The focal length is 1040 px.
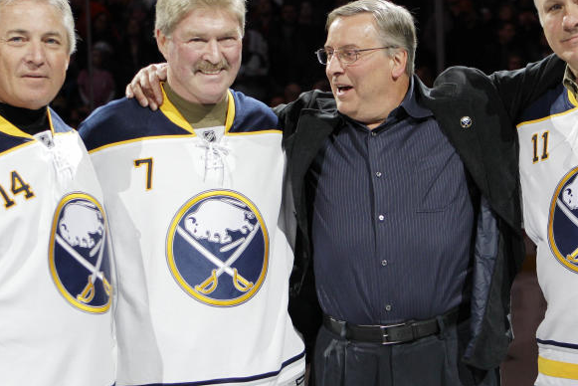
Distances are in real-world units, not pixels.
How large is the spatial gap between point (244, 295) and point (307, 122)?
1.70 feet

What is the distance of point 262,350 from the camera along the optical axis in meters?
2.67

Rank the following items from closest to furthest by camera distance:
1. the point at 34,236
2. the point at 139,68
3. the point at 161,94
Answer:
the point at 34,236 < the point at 161,94 < the point at 139,68

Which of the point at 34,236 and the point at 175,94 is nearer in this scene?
the point at 34,236

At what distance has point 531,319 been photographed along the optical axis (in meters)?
7.16

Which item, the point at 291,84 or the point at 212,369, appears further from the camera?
the point at 291,84

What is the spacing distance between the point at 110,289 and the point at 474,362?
94 cm

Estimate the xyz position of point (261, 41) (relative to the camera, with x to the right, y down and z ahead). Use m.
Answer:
(-0.23, -1.24, 8.57)

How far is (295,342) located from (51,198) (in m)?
0.81

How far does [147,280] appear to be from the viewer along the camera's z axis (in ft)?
8.62

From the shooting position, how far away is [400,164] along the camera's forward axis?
9.05 feet

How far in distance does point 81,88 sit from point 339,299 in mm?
5979

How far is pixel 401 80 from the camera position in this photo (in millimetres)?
2826

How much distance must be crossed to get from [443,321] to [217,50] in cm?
91

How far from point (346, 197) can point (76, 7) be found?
6266 mm

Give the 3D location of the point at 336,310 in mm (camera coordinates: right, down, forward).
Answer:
(127, 314, 2768)

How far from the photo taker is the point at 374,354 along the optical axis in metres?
2.69

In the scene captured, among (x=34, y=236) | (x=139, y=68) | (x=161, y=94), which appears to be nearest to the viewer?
(x=34, y=236)

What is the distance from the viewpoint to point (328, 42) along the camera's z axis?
9.30 ft

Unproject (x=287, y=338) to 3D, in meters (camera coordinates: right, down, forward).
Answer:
(-0.01, 0.39, 2.77)

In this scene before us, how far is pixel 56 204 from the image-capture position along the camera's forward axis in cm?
236

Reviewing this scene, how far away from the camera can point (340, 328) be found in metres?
2.75

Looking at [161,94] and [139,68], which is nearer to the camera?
[161,94]
